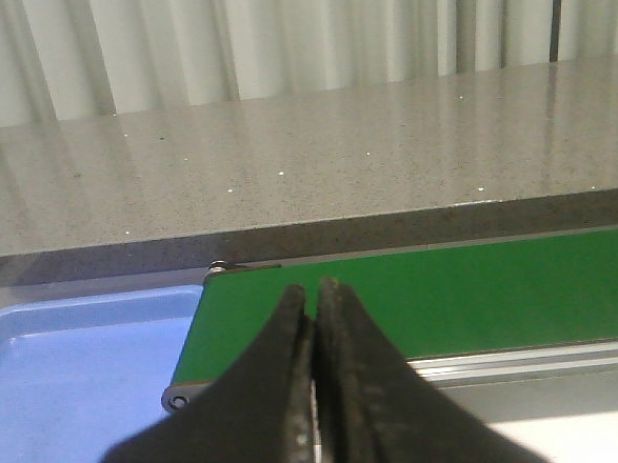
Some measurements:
Farther one, point (610, 415) or point (17, 429)?
point (17, 429)

Farther one, point (74, 267) or point (248, 17)?
point (248, 17)

Farther one, point (361, 34) or point (531, 381)?
point (361, 34)

Along the viewing direction, how far away is point (142, 182), in inches? Leave out the unit.
28.6

what is distance between point (248, 17) and point (610, 415)
(Unit: inches) Leave out the unit.
36.6

Distance between point (17, 429) and point (361, 34) please
(Unit: inches) Leave out the unit.
35.8

